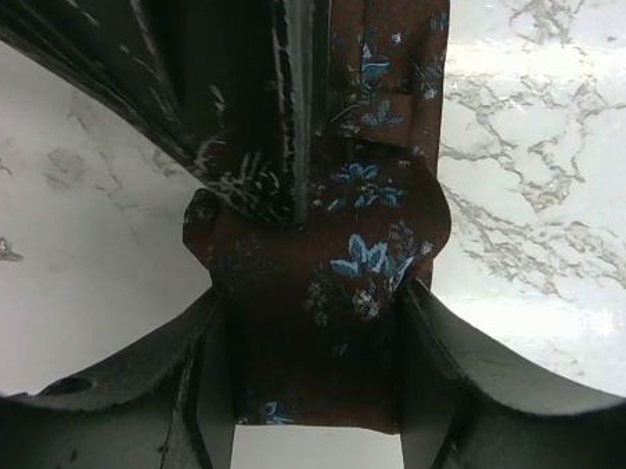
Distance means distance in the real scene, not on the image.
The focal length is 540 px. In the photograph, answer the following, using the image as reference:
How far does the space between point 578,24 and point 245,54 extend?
113 mm

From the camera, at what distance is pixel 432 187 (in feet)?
0.428

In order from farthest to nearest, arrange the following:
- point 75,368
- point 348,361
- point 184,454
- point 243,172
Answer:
point 75,368
point 348,361
point 243,172
point 184,454

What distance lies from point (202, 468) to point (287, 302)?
3.8 cm

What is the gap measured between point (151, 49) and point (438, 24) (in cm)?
8.6

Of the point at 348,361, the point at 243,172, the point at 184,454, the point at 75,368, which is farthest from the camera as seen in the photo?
the point at 75,368

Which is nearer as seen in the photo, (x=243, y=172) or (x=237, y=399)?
(x=243, y=172)

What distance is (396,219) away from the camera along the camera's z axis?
0.124 m

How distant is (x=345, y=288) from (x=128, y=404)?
66mm

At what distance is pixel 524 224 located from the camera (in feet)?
0.525

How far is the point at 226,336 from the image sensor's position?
11.8 cm

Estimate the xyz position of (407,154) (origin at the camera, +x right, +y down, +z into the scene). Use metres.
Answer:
(0.024, -0.020, 0.134)

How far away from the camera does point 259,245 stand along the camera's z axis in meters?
0.121

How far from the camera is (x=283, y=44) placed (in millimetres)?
80

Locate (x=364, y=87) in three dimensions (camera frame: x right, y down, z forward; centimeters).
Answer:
(1.4, -3.8, 14.1)

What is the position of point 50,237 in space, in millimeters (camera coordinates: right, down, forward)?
(-80, 1, 167)

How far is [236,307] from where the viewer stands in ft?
0.401

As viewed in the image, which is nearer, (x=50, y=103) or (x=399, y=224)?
(x=399, y=224)

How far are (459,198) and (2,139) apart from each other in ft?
0.449

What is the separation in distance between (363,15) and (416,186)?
4.8cm

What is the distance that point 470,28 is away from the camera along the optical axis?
15.1 cm

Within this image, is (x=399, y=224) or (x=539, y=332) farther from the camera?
(x=539, y=332)

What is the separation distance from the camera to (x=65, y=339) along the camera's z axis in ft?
0.565
